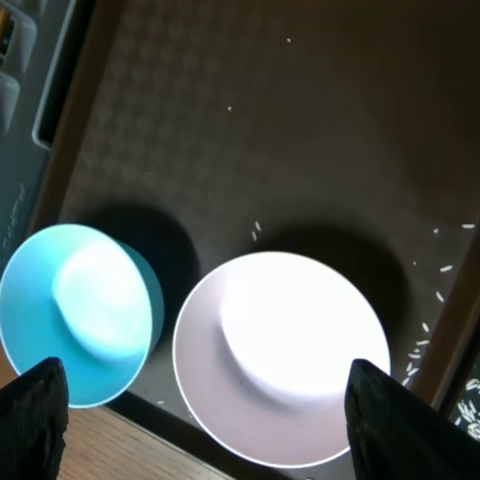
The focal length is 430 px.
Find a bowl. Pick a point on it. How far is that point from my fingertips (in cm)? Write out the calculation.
Where the fingertips would meet: pixel (200, 397), depth ≈ 9.5 cm
Bowl: pixel (278, 324), depth ≈ 27.1 cm
Ahead = object depth − fingertip depth = 27.1 − 9.5 = 17.6 cm
Right of the fingertips ≈ 4.8 cm
Down from the fingertips ≈ 1.9 cm
Straight-line distance = √(ahead² + right² + down²) = √(17.6² + 4.8² + 1.9²) = 18.3 cm
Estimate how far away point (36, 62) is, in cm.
28.9
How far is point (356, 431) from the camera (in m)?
0.088
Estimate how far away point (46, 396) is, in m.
0.083
